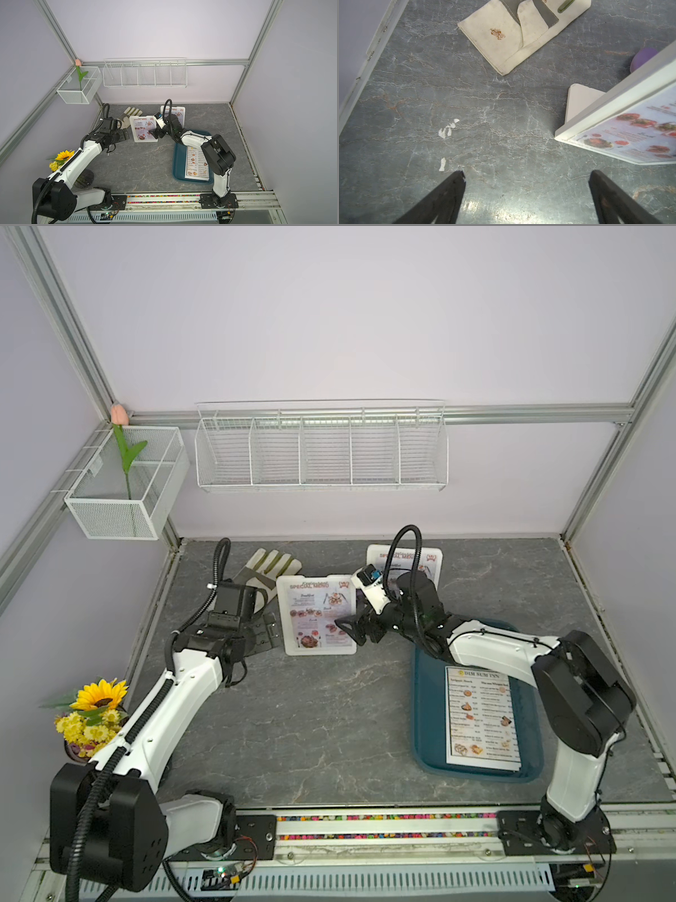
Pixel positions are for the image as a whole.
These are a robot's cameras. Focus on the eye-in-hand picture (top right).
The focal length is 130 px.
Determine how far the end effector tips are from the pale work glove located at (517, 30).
Around 0.250 meters to the pale work glove located at (517, 30).
